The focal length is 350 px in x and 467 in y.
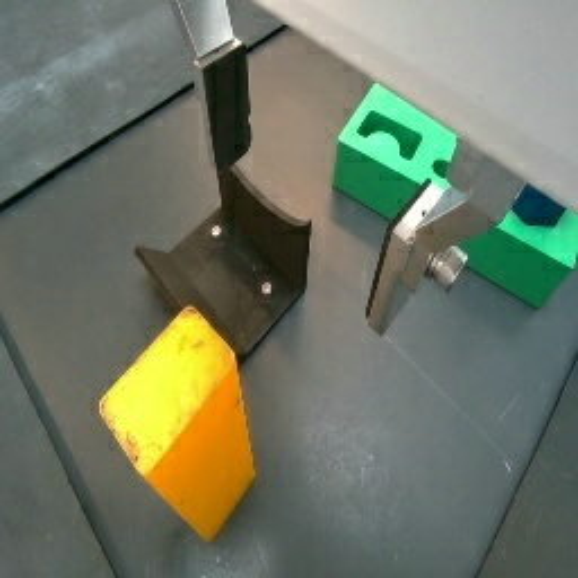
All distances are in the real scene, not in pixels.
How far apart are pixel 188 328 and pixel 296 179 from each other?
28.6 centimetres

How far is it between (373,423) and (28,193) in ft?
1.370

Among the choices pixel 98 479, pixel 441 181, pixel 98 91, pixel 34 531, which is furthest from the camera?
pixel 98 91

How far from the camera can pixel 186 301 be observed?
305 millimetres

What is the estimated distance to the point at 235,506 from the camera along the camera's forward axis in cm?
26.1

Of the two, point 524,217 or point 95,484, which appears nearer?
point 95,484

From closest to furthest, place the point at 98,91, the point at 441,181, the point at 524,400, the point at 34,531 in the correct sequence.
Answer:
the point at 34,531 < the point at 524,400 < the point at 441,181 < the point at 98,91

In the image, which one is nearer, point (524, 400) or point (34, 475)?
point (34, 475)

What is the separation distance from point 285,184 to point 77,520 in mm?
306

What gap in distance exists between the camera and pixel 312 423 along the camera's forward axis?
28.9 cm

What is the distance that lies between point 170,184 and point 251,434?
0.241 meters

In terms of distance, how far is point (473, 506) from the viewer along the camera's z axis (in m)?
0.262

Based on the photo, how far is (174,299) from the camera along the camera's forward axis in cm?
29.7

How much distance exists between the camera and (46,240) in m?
0.370

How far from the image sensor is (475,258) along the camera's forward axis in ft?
1.139

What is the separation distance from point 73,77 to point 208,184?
192 millimetres

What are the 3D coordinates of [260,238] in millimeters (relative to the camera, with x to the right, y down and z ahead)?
(-21, -38, 348)

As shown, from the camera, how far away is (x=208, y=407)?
146 mm

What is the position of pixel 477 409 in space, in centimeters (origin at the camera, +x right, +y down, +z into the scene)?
(16.4, 7.6, 29.4)

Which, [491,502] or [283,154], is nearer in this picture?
[491,502]

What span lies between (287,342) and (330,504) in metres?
0.108

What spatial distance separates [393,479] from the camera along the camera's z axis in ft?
0.886

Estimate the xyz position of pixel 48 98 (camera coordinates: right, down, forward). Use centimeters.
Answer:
(-27.2, -16.6, 40.5)
